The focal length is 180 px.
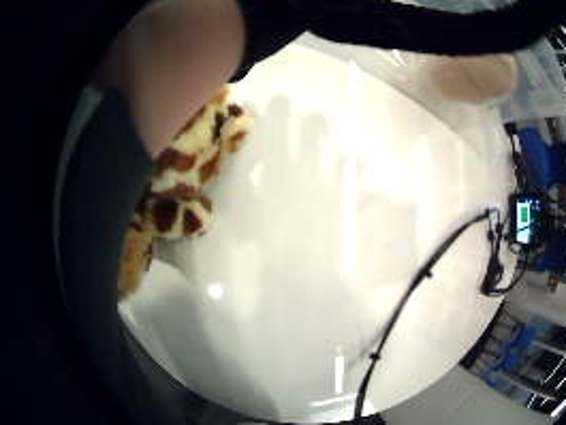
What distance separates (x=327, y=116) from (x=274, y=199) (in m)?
0.09

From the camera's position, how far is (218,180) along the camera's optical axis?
0.488 ft

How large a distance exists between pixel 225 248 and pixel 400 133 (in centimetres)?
20.9

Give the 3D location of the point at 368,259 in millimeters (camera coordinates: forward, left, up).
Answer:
(146, -78, -45)

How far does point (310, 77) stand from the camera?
13.7cm

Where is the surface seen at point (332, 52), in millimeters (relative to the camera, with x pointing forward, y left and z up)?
(130, -39, 174)

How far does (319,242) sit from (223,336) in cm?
15.4

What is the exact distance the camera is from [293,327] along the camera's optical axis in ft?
0.51

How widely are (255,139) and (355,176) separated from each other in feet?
0.31

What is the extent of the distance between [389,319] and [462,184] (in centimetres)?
20.9

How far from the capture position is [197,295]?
0.526 ft

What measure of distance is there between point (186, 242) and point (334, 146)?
0.545 feet

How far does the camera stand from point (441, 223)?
0.487 ft

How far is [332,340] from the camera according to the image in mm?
154

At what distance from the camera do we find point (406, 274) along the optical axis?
0.485 ft

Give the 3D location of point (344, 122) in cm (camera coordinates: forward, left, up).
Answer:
(14.0, -5.3, 8.3)

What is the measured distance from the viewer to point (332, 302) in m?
0.15

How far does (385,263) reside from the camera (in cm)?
14.6
